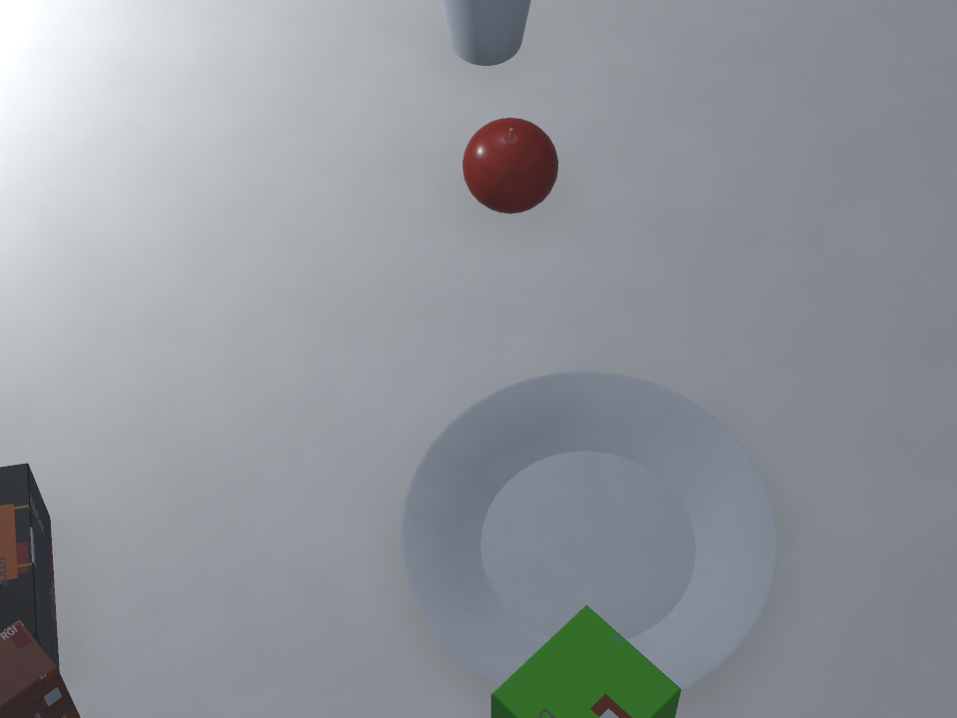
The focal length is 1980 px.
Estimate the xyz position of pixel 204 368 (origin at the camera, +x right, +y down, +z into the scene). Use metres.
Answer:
(-0.195, 0.007, 1.411)

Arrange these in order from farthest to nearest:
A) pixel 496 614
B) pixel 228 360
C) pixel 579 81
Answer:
1. pixel 579 81
2. pixel 228 360
3. pixel 496 614

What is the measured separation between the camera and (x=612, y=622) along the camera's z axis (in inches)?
51.24

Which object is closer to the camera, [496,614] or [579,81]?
[496,614]

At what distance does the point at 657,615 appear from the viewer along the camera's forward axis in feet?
4.278

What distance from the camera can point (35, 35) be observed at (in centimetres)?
157.6

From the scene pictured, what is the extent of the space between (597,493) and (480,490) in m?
0.080

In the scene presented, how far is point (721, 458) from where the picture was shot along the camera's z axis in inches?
53.18

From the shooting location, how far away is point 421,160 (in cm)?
150.9

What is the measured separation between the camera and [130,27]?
1.580m

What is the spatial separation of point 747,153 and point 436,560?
42.3 cm

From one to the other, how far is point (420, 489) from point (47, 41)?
0.515m

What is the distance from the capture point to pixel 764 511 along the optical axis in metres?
1.325

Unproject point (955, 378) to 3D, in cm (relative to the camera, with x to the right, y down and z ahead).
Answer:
(33.9, 1.4, 140.5)

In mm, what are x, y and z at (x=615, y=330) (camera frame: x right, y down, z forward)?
(99, -21, 1427)

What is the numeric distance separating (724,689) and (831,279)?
33.6cm

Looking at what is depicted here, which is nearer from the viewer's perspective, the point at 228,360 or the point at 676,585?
the point at 676,585

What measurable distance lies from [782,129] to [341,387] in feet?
1.326

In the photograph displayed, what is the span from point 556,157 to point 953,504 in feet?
1.244

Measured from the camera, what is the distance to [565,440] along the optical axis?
4.499 ft

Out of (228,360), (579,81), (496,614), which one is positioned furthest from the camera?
(579,81)

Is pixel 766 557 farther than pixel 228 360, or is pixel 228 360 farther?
pixel 228 360

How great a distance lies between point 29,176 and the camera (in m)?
1.502
